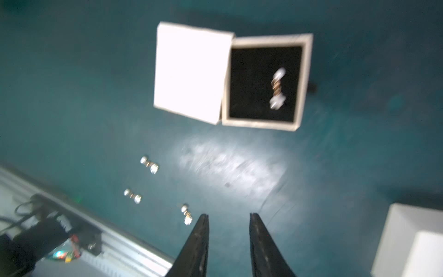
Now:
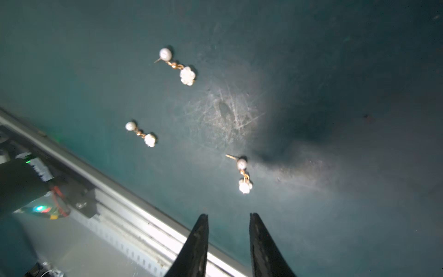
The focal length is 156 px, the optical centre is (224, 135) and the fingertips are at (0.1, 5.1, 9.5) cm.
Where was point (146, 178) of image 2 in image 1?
[136, 221]
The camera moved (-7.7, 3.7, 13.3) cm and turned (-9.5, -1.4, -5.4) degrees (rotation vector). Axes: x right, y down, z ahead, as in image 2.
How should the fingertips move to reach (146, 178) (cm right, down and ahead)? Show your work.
In image 1: (136, 221)
Lens distortion: small
Without the rotation = (136, 221) rotated by (9.5, 1.4, 5.4) degrees = (141, 181)
Disparity in x = 141 - 146 = -5 px, too small to triangulate
Estimated depth ~ 17.9 cm
Right of the camera ~ -8.9 cm
Down from the camera ~ 4.5 cm
Offset = (right, down, depth) - fingertips = (-8.9, 4.5, 17.9) - (0.1, 5.1, 9.5) = (-9.0, -0.6, 8.4) cm
Between the fingers? no
